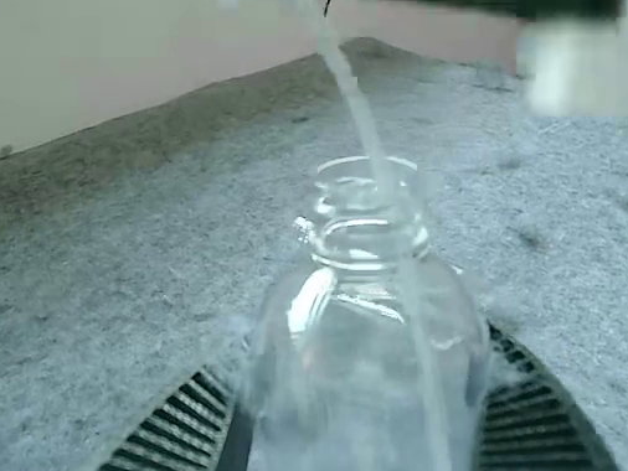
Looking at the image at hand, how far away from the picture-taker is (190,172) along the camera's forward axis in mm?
440

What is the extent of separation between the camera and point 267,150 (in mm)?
474

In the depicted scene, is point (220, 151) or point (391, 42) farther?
point (391, 42)

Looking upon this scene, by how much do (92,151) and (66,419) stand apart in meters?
0.274

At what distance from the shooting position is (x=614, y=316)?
12.35 inches

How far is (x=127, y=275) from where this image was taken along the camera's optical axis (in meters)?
0.335

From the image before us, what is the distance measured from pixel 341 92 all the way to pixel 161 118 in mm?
188

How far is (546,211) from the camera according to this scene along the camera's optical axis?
40.2 centimetres

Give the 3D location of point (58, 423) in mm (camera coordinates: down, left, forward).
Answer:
(85, 115, 247)

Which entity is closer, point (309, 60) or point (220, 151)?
point (220, 151)

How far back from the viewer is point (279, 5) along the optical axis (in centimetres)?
62.7

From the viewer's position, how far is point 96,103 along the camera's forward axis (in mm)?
504

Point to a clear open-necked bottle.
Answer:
(366, 330)

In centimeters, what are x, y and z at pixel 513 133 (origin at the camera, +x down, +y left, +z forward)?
(-9.1, -17.7, 51.0)

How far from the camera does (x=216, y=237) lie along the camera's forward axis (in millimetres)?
369

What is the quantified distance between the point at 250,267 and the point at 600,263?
217mm

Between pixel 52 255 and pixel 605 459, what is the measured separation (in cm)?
33.8
